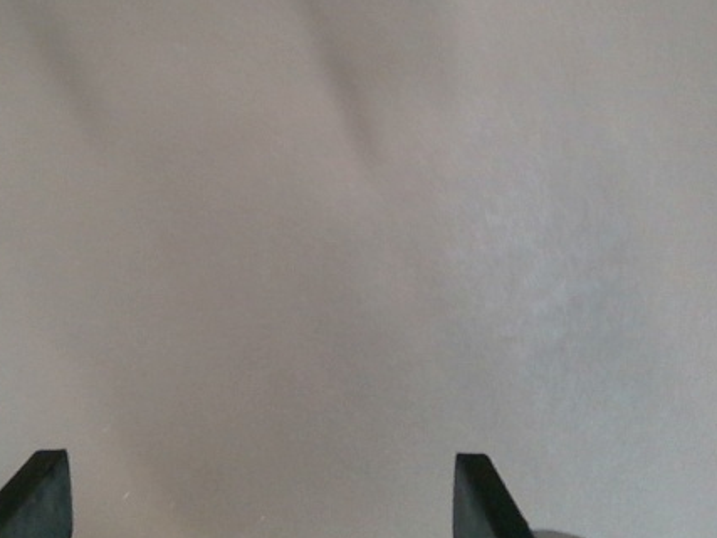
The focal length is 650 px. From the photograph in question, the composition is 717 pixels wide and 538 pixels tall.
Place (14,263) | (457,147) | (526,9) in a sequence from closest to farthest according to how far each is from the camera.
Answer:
(526,9) < (457,147) < (14,263)

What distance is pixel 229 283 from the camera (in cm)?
26.0

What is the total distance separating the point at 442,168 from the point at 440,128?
15mm

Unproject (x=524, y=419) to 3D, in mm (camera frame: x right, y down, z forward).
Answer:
(70, 63, 285)

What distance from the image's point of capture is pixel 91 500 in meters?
0.324

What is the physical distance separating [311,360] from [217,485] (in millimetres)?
90

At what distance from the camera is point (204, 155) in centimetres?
23.5

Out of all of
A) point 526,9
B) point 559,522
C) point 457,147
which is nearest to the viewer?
point 526,9

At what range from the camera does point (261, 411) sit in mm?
291

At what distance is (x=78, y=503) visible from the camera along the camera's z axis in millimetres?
325

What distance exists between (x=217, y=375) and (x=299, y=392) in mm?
37

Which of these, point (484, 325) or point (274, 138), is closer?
point (274, 138)

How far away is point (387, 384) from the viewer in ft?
0.918

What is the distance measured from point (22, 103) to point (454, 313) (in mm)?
183

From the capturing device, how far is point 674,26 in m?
0.209

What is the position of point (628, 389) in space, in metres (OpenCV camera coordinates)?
(0.109, 0.048, 0.275)

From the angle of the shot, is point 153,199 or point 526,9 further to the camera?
point 153,199

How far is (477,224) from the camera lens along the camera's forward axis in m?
0.243

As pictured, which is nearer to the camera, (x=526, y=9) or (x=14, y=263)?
(x=526, y=9)

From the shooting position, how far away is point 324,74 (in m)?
0.220

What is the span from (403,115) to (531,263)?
0.075 metres

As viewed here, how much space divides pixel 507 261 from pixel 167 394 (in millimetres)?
158

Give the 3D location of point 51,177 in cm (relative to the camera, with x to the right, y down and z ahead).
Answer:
(-11.9, -3.5, 24.1)
